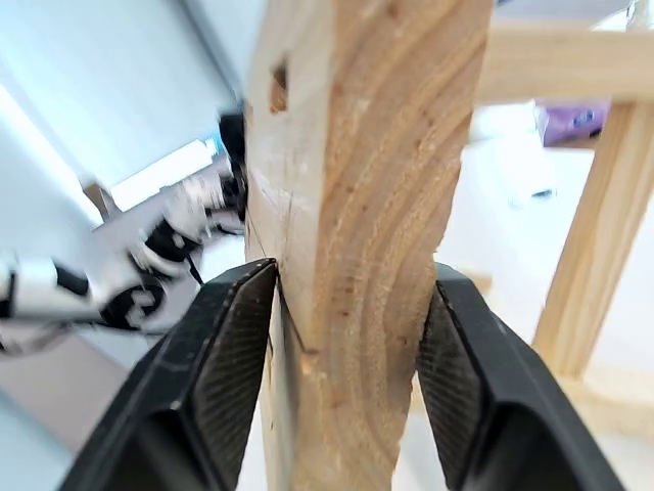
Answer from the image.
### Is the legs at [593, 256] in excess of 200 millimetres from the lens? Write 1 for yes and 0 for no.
0

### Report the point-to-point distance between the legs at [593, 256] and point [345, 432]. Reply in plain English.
I'd say 140 millimetres.

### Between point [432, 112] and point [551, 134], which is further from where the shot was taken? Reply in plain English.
My answer is point [551, 134].

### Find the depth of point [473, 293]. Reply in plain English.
Point [473, 293] sits about 71 millimetres away.

